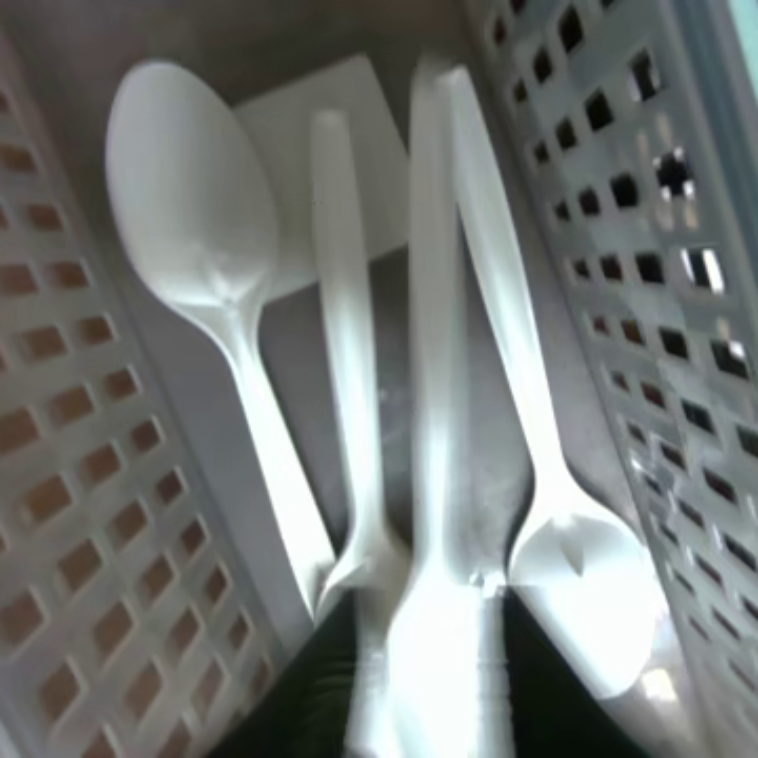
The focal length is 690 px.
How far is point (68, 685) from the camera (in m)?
0.109
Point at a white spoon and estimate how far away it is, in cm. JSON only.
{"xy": [190, 192], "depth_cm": 16.1}
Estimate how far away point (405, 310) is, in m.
0.170
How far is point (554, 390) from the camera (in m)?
0.178
